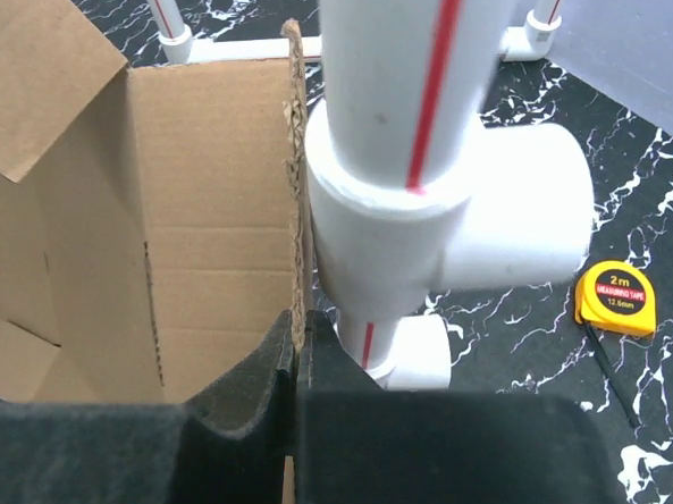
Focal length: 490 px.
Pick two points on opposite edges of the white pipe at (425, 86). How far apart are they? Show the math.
True span ≈ 2.3 cm
Endpoints: (326, 86), (486, 86)
Span in pixels = 486 − 326 = 160 px
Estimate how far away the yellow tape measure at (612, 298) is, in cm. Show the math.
True span ≈ 6.1 cm
Endpoints: (574, 298), (654, 298)
Span in pixels = 654 − 574 = 80 px
Distance = focal length × true span / span in pixels = 490 × 6.1 / 80 = 37.4 cm
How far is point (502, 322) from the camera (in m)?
0.409
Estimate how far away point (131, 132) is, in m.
0.165
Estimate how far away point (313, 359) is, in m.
0.100
